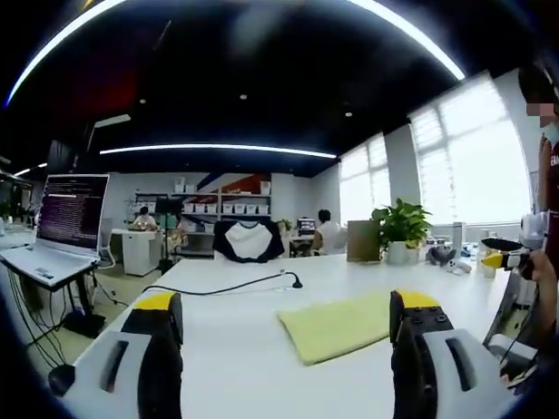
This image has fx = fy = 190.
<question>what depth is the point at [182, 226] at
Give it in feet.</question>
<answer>About 15.8 ft</answer>
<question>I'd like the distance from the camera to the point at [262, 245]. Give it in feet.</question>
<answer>About 4.2 ft</answer>
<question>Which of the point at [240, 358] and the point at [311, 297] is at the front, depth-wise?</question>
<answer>The point at [240, 358]</answer>
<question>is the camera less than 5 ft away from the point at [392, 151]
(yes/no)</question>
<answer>No</answer>
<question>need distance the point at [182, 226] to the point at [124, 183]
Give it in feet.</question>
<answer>About 8.5 ft</answer>
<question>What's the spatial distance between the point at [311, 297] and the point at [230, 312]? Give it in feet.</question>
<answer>About 0.8 ft</answer>
